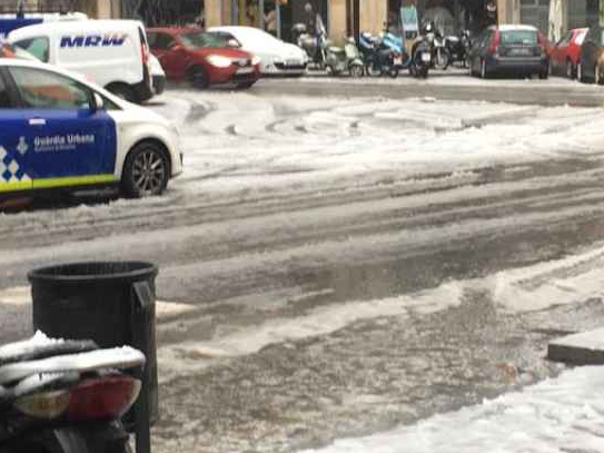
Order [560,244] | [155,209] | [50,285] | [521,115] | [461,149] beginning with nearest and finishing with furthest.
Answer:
[50,285] < [560,244] < [155,209] < [461,149] < [521,115]

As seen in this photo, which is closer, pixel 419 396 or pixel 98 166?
pixel 419 396

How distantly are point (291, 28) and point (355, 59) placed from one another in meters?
13.4

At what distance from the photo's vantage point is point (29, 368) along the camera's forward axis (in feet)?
12.8

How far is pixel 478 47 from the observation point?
41412mm

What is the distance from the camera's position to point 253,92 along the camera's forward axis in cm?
3467

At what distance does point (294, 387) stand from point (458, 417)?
1.05 meters

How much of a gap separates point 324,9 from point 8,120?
41.3 meters

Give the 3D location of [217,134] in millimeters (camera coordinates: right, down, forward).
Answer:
(-1303, -1427, 23839)

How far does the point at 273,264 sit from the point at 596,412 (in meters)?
4.77

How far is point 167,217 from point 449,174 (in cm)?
438

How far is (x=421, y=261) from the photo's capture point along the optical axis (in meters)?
11.4

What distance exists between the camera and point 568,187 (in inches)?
625

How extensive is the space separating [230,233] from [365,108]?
50.7 feet

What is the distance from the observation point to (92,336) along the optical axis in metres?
5.89

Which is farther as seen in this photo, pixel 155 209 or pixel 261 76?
pixel 261 76

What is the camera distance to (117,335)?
233 inches

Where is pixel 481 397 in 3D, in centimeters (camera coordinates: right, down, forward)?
(85, 81, 741)

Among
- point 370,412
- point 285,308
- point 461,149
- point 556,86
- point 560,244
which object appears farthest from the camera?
point 556,86

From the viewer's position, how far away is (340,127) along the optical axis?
2432 cm

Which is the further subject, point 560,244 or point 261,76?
point 261,76

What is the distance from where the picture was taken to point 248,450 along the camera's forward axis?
652cm

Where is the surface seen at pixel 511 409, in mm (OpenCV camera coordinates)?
(935, 813, 6944)
